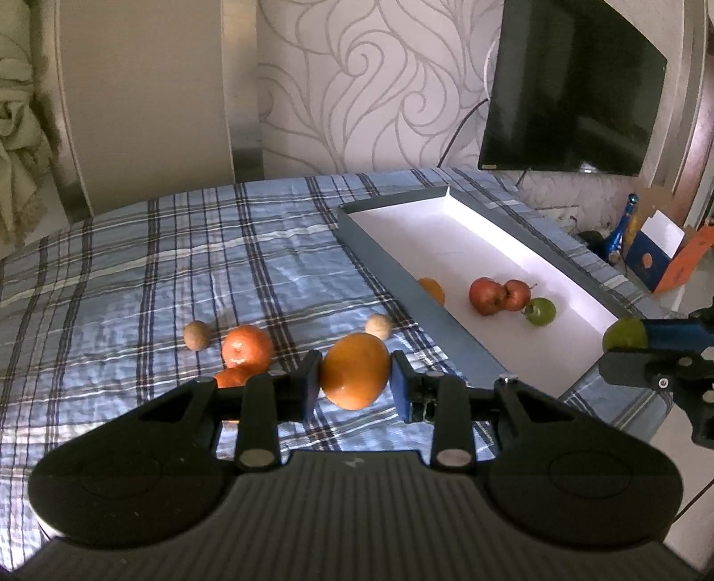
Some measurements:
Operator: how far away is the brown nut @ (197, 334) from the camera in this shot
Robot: Its depth is about 9.9 inches.
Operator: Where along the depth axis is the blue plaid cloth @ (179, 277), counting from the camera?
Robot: Looks like 13.0 inches.
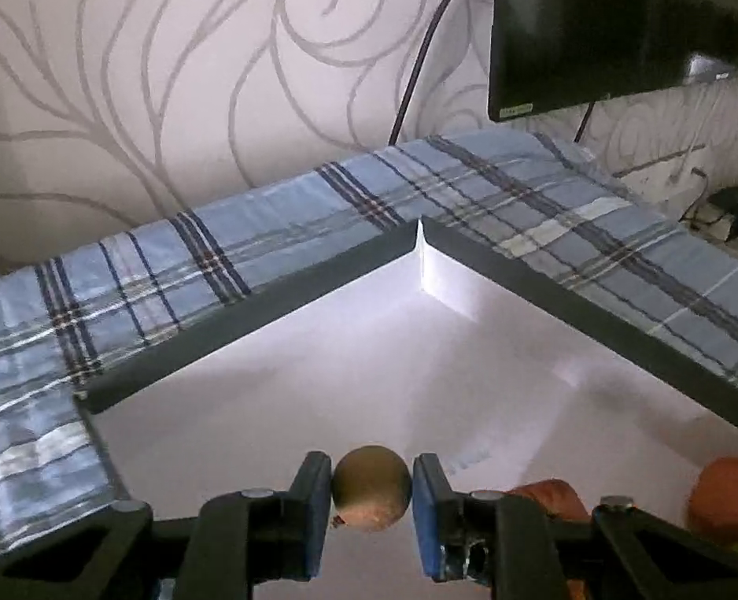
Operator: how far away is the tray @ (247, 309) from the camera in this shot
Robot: Its depth is about 9.2 inches.
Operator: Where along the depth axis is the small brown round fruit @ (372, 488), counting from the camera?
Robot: Looks like 5.1 inches.
